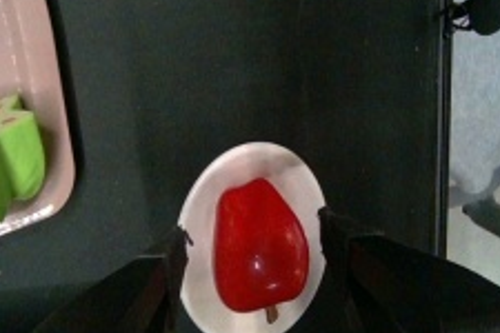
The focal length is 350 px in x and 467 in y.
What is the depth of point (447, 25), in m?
0.24
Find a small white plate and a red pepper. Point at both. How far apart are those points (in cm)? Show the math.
Small white plate: at (296, 174), depth ≈ 21.1 cm
Red pepper: at (258, 243), depth ≈ 17.2 cm
Gap in the image plane ≈ 3.6 cm
Depth gap = 21.1 - 17.2 = 3.9 cm
Total distance = √(gap in the image plane² + depth gap²) = √(3.6² + 3.9²) = 5.3 cm
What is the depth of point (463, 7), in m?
0.23
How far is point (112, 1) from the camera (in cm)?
17.3
